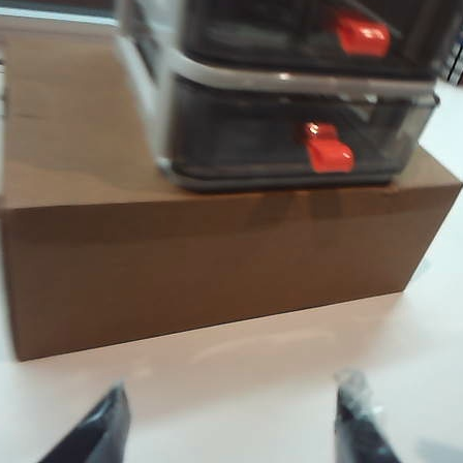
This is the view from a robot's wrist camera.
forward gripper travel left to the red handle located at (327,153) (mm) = 142
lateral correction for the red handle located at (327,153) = right
